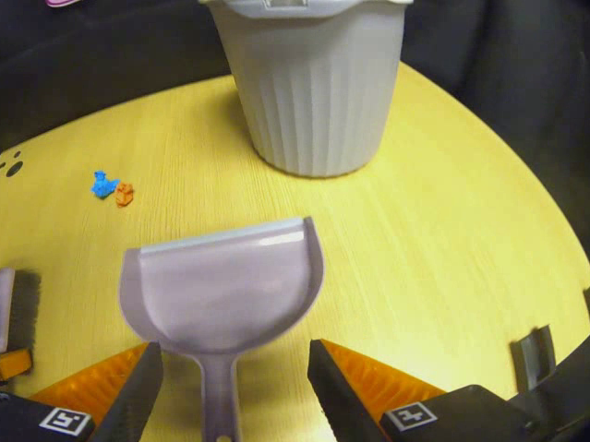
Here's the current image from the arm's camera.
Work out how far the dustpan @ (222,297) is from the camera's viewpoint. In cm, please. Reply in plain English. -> In this image, the depth of the dustpan @ (222,297) is roughly 26.9 centimeters.
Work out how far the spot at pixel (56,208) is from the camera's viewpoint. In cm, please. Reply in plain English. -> In this image, the depth of the spot at pixel (56,208) is roughly 34.9 centimeters.
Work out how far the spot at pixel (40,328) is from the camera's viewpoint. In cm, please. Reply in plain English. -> In this image, the depth of the spot at pixel (40,328) is roughly 23.4 centimeters.
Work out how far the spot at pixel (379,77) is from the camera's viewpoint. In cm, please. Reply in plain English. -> In this image, the depth of the spot at pixel (379,77) is roughly 25.0 centimeters.
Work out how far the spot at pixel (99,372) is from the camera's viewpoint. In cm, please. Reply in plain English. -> In this image, the depth of the spot at pixel (99,372) is roughly 9.2 centimeters.
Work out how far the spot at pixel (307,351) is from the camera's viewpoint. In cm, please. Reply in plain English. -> In this image, the depth of the spot at pixel (307,351) is roughly 24.4 centimeters.
